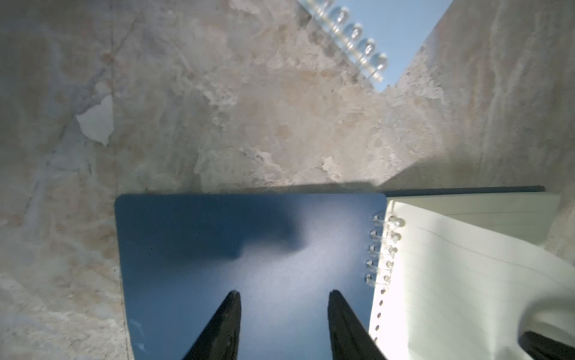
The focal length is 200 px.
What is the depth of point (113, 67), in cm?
9.3
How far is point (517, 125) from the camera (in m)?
0.138
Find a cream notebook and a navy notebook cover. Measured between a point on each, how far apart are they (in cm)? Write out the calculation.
Cream notebook: at (466, 281), depth ~ 12.1 cm
Navy notebook cover: at (278, 248), depth ~ 12.4 cm
Gap across the image ~ 11.5 cm
Depth gap = 12.4 - 12.1 = 0.3 cm
Distance = sqrt(gap across the image**2 + depth gap**2) = sqrt(11.5**2 + 0.3**2) = 11.5 cm
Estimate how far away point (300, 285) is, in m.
0.133
